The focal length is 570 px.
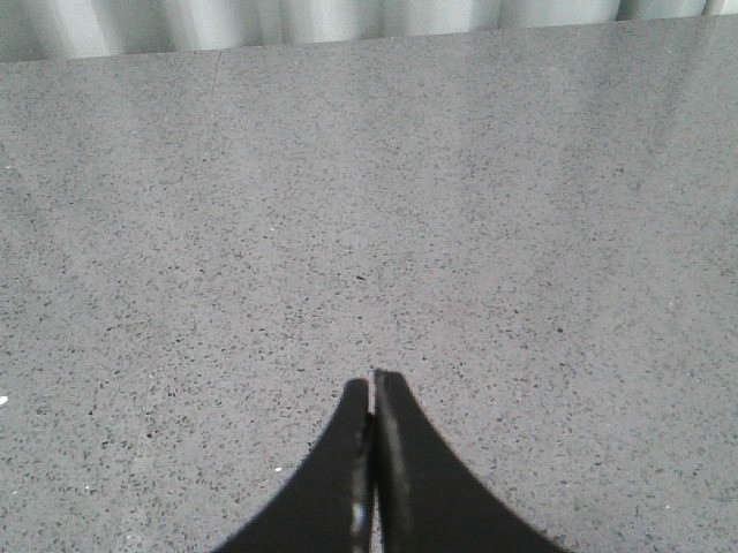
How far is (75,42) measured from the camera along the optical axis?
23.47 inches

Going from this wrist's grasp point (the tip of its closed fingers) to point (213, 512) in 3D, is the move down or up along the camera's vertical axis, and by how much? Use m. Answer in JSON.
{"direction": "down", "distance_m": 0.084}

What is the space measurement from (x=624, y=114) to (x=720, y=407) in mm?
296

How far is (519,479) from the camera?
0.901ft

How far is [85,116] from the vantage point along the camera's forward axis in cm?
52.5

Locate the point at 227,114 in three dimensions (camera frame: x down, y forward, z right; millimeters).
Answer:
(-136, 522, -126)

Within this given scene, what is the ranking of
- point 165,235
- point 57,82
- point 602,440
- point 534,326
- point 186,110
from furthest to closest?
point 57,82
point 186,110
point 165,235
point 534,326
point 602,440

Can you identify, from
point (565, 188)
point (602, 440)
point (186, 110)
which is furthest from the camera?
point (186, 110)

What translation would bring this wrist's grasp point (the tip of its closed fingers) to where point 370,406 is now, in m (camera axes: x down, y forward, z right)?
(0.012, 0.060, -0.001)

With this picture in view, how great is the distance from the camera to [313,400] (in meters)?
0.31

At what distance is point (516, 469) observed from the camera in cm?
27.9

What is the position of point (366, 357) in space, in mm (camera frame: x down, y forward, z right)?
(55, 327, 0)

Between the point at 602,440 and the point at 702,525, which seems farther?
the point at 602,440

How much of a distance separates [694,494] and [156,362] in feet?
0.94

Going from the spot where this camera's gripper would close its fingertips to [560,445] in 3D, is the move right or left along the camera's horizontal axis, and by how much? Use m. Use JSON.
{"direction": "right", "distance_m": 0.095}

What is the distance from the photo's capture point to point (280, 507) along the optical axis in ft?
0.23

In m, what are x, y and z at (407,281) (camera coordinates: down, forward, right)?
(0.012, 0.368, 0.027)

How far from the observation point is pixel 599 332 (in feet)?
1.10

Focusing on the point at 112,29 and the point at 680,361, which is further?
the point at 112,29

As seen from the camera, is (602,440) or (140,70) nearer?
(602,440)

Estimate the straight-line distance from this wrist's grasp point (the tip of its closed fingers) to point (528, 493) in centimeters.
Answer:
18.7

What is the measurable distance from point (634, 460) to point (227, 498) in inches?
7.79

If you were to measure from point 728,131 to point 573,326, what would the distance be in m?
0.28

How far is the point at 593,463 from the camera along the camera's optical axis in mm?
280

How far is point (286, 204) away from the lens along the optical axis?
42.8 cm

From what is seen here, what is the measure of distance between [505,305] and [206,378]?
0.600 feet

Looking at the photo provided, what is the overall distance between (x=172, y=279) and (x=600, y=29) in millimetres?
536
